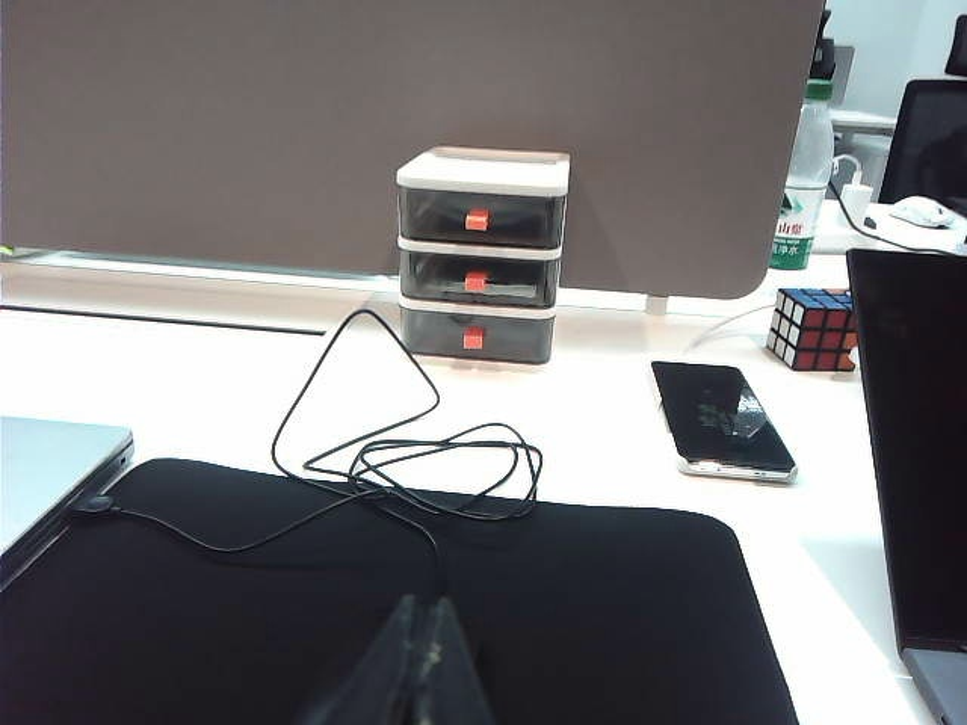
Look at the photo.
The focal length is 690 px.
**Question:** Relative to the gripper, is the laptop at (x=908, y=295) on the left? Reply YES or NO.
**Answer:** NO.

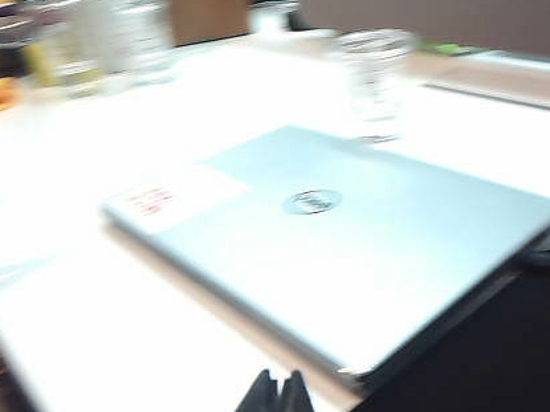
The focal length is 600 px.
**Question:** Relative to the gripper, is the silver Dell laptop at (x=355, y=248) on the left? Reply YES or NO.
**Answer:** NO.

